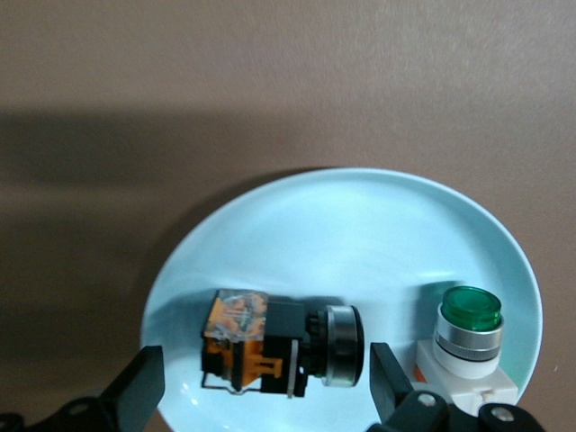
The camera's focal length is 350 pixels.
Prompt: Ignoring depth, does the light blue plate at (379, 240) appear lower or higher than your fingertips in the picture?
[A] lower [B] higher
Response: [B]

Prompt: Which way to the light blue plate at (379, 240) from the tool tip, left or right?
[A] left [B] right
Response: [B]

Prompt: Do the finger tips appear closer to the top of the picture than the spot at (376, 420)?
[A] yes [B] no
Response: [A]

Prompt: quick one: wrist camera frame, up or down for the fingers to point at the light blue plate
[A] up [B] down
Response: [A]

